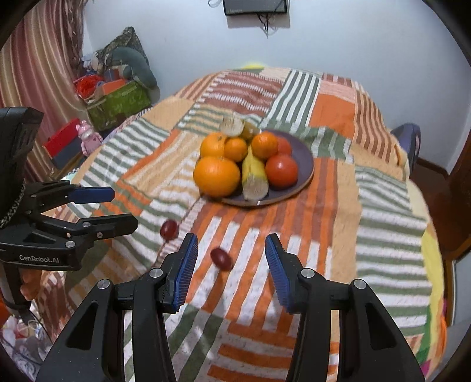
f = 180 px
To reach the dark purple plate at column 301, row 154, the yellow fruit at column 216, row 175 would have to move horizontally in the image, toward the right.
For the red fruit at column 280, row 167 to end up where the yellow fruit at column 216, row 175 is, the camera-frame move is 3.2 inches left, 0.4 inches down and 0.1 inches back.
